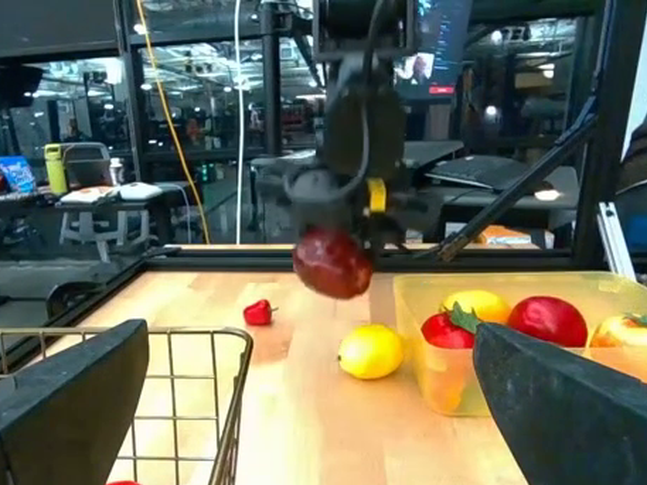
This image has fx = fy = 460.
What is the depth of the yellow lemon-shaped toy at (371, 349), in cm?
44.3
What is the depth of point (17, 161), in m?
2.212
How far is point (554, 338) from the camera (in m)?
0.403
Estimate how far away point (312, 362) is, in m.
0.488
